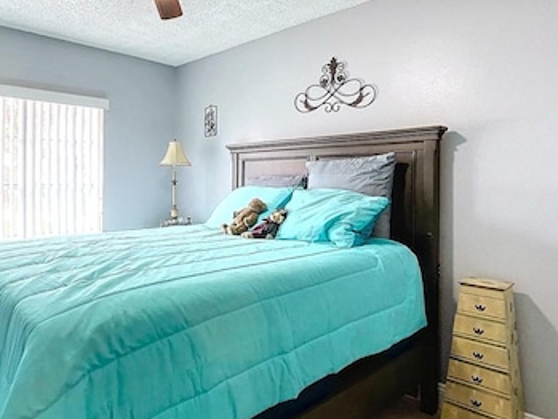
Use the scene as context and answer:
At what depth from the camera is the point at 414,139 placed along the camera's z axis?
105 inches

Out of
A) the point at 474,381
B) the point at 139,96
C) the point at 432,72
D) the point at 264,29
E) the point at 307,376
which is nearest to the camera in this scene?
the point at 307,376

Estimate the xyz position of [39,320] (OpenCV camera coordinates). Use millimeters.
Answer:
(-654, 300, 1103)

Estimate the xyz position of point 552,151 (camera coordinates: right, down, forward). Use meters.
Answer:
(1.33, -0.30, 2.31)

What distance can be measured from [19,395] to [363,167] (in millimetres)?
2157

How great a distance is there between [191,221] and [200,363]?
120 inches

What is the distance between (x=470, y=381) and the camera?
230cm

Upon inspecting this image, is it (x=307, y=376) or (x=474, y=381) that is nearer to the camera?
(x=307, y=376)

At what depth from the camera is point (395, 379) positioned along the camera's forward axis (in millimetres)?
2300

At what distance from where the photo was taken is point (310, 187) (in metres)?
2.88

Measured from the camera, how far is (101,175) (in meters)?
3.79

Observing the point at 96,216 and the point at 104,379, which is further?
the point at 96,216

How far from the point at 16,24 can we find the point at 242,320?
3.10m

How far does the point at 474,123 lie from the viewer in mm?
2546

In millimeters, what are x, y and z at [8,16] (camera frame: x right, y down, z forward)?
(-2016, -1436, 2842)

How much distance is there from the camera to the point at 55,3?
266 cm

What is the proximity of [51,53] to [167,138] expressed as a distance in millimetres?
1396

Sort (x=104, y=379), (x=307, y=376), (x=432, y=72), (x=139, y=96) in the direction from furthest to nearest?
(x=139, y=96), (x=432, y=72), (x=307, y=376), (x=104, y=379)

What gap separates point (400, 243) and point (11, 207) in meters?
2.94

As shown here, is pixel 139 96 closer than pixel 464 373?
No

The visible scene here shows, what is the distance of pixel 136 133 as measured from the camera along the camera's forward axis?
405 cm

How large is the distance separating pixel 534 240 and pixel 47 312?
2305mm

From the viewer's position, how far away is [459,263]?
2.64 metres
